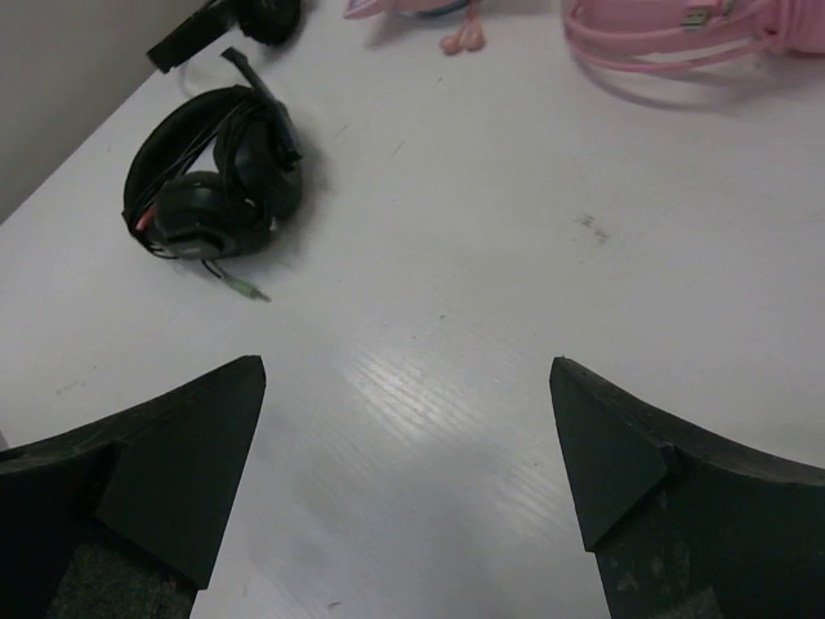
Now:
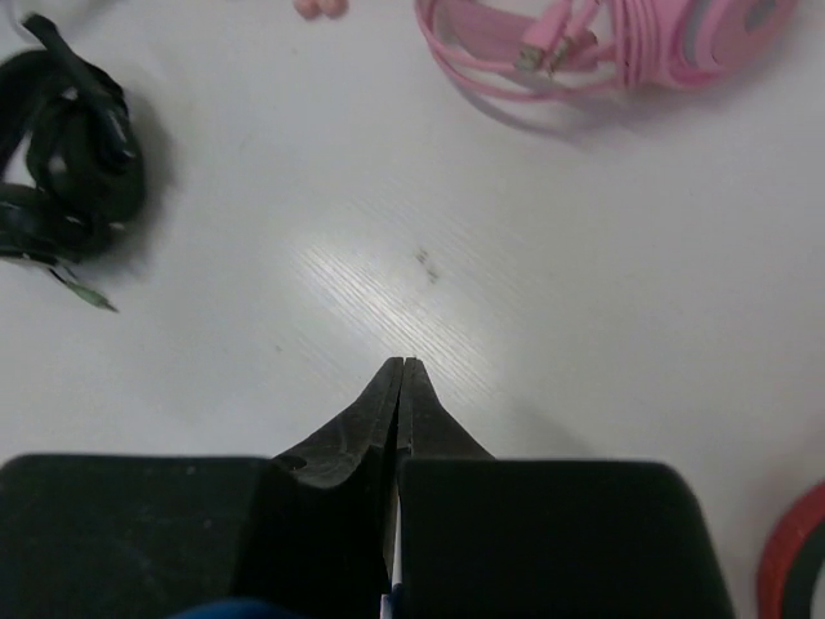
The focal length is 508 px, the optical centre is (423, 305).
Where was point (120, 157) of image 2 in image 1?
[292, 156]
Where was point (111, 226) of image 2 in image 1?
[272, 221]
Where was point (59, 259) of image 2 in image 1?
[229, 244]
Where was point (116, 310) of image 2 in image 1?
[268, 298]
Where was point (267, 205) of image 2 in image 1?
[422, 196]
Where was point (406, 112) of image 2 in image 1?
[553, 110]
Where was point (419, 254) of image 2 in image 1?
[584, 219]
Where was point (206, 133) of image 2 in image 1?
[359, 147]
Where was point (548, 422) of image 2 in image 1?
[756, 361]
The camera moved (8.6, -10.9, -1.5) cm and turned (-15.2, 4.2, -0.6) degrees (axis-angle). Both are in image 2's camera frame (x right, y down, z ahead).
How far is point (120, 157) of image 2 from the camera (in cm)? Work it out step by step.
In image 1: (292, 156)
Lens distortion: small
Corrected for the turn = (292, 156) rotated by (15.2, -4.2, 0.6) degrees = (234, -15)
Parallax in y = -15 − 157 = -172 px
Pixels from centre = -15 − 305 = -320 px
Depth = (focal length × move down − pixels from centre × move ahead) ÷ parallax = (508 × (-10.9) − (-320) × (-1.5)) ÷ (-172) = (-5537.2 − 480) ÷ (-172) = -6017.2 ÷ (-172) = 35.0 cm
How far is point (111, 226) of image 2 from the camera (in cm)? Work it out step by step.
In image 1: (272, 221)
Lens distortion: small
Corrected for the turn = (272, 221) rotated by (15.2, -4.2, 0.6) degrees = (217, 66)
Parallax in y = 66 − 226 = -160 px
Pixels from centre = 66 − 305 = -239 px
Depth = (focal length × move down − pixels from centre × move ahead) ÷ parallax = (508 × (-10.9) − (-239) × (-1.5)) ÷ (-160) = (-5537.2 − 358.5) ÷ (-160) = -5895.7 ÷ (-160) = 36.8 cm
